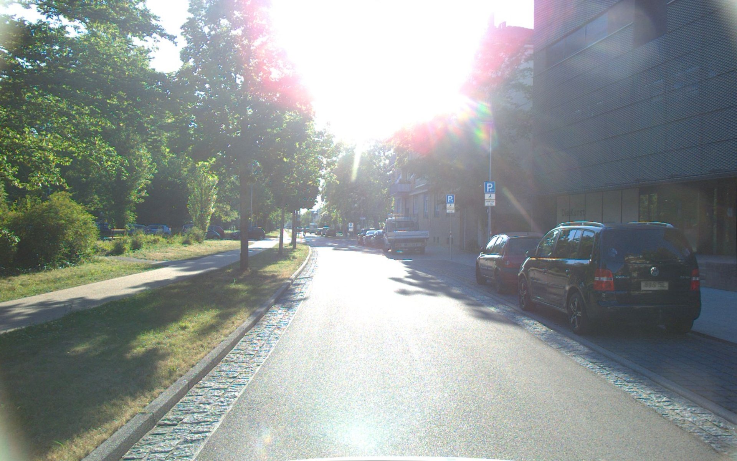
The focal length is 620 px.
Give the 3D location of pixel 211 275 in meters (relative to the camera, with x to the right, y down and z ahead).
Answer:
(-5.19, 1.48, 19.71)

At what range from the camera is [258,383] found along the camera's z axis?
6943 mm

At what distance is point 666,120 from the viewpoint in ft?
79.2

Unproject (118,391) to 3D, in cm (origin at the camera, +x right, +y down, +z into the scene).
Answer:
(-264, 161, 638)

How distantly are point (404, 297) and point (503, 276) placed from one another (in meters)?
2.44

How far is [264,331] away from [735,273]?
1158 centimetres

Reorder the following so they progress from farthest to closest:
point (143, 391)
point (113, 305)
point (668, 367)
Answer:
point (113, 305)
point (668, 367)
point (143, 391)

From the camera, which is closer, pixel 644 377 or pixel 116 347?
pixel 644 377

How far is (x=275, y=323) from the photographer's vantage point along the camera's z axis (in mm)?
11093

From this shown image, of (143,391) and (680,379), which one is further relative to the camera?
(680,379)

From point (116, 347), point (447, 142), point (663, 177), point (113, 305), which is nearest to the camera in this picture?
point (116, 347)

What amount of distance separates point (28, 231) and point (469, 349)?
44.9 ft

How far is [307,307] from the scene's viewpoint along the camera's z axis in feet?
42.2

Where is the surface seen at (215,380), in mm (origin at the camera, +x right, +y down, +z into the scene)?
(-1769, 1627, 6890)

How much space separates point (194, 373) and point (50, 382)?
148 centimetres

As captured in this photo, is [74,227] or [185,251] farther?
[185,251]

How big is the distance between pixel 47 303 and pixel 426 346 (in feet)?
30.4

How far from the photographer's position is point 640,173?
25.8 meters

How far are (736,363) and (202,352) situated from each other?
6927 millimetres

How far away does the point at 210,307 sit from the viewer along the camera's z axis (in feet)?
40.3

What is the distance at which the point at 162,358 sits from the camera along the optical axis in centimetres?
774

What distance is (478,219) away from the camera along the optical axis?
130ft

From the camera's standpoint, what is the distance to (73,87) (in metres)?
13.9
